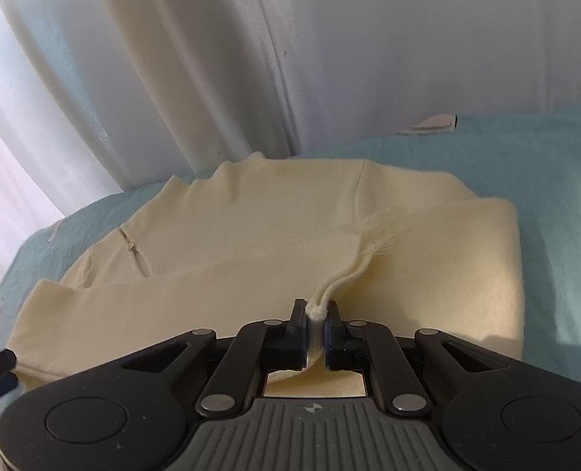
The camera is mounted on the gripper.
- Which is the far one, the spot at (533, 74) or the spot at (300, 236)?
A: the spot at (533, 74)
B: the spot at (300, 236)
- A
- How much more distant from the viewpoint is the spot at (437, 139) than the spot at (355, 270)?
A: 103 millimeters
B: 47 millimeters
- A
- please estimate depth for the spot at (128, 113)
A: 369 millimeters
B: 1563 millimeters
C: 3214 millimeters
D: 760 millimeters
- A
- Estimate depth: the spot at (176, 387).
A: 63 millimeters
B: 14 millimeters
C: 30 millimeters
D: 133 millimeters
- A
